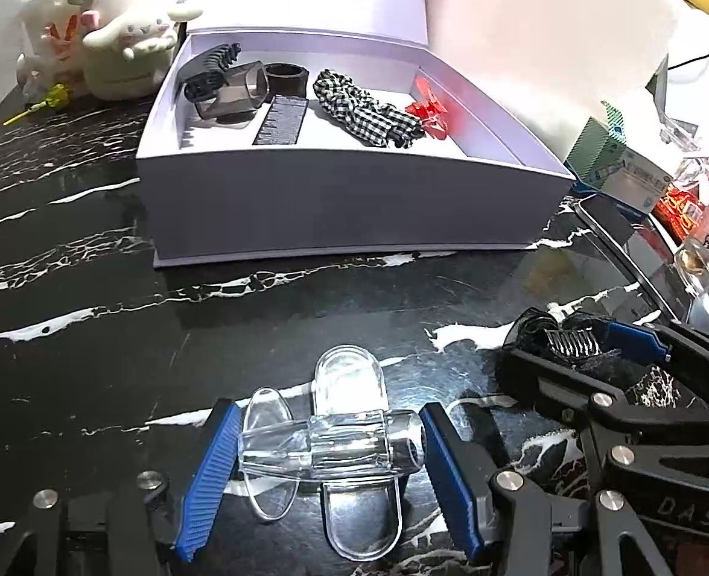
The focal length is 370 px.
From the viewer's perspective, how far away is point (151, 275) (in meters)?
0.151

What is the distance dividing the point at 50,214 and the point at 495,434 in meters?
0.261

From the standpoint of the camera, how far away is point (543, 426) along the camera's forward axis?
14.4cm

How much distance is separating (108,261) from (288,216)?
3.59 inches

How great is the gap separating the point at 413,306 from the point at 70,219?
0.631ft

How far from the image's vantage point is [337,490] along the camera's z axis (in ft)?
0.368

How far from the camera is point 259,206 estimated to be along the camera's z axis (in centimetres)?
14.7

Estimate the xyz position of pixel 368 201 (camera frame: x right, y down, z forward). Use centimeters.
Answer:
(0.7, -3.8, 16.1)

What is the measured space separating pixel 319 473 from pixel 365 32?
34.6 cm

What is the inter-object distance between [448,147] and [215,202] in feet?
0.685

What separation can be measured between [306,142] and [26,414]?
228mm

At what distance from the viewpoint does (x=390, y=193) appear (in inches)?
6.31

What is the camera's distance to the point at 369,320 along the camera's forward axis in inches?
6.33

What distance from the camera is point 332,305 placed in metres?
0.161

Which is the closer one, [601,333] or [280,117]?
[601,333]

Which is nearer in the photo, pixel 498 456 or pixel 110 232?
pixel 498 456

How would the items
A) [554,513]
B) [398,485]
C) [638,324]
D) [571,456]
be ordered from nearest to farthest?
[554,513], [398,485], [571,456], [638,324]

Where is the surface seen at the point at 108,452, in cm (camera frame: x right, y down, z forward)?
(-8.6, 5.7, 10.0)

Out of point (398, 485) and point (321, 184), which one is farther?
point (321, 184)

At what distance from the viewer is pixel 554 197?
18.9 centimetres

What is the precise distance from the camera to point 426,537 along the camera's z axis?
107 mm

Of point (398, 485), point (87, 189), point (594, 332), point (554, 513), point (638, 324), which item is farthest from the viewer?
point (638, 324)

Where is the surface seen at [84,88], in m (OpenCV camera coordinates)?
(-0.254, -0.201, 0.249)
